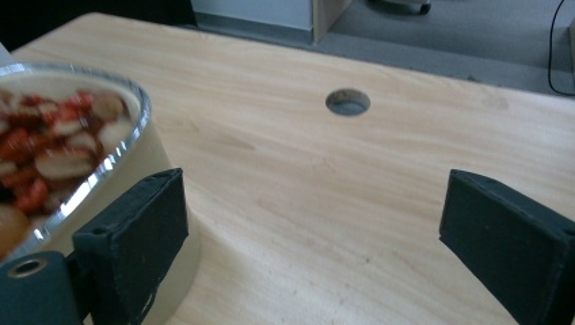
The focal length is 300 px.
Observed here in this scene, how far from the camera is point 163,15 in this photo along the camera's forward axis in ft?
4.777

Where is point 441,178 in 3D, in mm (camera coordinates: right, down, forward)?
(136, 14, 258)

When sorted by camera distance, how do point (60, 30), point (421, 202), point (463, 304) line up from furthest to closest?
point (60, 30)
point (421, 202)
point (463, 304)

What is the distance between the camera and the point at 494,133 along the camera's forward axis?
287mm

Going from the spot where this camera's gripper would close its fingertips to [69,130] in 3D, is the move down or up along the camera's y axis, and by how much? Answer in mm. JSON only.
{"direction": "up", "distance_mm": 21}

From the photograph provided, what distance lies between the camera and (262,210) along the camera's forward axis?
0.252m

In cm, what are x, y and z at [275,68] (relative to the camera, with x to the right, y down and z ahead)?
(-1.4, -12.4, 38.9)

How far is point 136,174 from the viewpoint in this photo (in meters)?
0.139

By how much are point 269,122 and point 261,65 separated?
0.379 feet

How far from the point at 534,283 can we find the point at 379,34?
1.701 m

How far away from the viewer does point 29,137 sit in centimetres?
13.4

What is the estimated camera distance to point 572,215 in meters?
0.226

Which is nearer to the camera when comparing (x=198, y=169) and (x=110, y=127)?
(x=110, y=127)

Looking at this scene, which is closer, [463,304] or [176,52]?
[463,304]

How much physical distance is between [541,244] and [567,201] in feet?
0.807

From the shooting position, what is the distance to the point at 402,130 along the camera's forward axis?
29.8 cm

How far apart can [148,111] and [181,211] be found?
3.10 inches

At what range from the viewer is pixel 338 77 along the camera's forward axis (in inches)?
14.35

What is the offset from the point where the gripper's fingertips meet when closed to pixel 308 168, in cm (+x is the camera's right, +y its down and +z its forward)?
(1.2, -0.1, 16.4)

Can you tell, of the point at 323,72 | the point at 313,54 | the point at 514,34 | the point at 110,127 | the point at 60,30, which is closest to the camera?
the point at 110,127

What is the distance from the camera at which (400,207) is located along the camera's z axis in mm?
243

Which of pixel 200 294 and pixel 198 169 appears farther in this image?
pixel 198 169

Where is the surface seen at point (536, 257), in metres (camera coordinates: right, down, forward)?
(0.053, 0.020, 0.062)

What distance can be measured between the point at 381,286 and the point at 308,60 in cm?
29.6

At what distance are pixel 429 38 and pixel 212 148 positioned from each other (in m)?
1.554

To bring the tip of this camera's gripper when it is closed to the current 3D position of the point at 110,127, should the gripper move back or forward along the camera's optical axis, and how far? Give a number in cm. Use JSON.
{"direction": "forward", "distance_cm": 3.8}

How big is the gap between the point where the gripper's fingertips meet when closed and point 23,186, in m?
0.124
